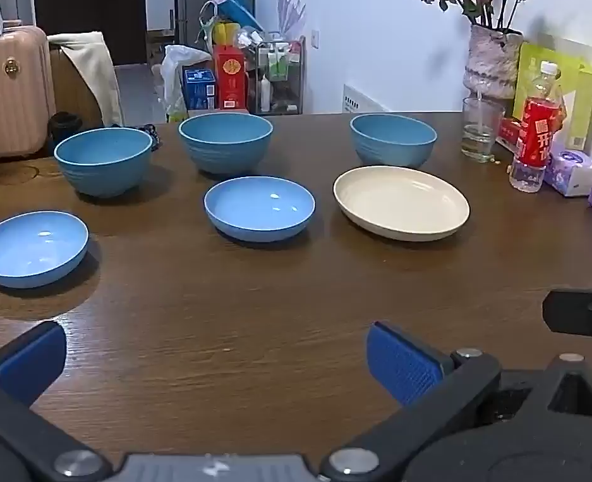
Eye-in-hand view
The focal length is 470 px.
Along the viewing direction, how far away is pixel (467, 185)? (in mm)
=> 783 mm
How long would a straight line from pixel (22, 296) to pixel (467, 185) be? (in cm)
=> 70.0 cm
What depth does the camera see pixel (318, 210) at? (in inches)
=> 26.6 in
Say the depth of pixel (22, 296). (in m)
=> 0.465 m
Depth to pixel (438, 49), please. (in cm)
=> 129.1 cm
